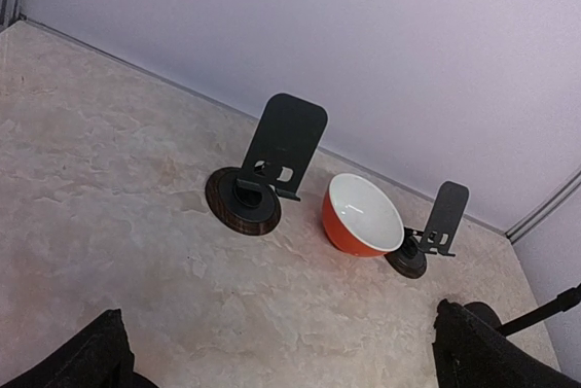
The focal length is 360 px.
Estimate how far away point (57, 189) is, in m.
0.29
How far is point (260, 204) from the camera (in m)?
0.40
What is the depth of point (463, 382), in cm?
7.5
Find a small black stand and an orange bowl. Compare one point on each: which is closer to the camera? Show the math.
Small black stand: pixel (242, 200), depth: about 38.8 cm
Orange bowl: pixel (370, 222), depth: about 45.7 cm
Compare the depths: 38.8 < 45.7
Closer: small black stand
